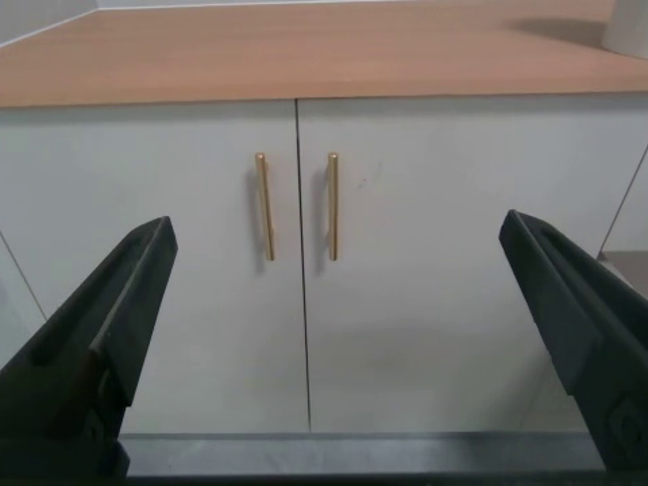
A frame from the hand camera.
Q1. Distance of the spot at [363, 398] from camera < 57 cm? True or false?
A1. false

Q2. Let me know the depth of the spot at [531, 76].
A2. about 45.1 cm

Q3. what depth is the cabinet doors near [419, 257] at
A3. about 58.9 cm

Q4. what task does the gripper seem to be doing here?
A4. Possibly approaching a cabinet to open it

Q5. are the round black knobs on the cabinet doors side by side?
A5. They're not round black knobs, they're slim gold-coloured bar handles, and they are side by side.

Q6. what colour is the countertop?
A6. Light orange-brown

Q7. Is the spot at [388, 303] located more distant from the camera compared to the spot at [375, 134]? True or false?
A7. true

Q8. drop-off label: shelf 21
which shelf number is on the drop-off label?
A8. Shelf 21

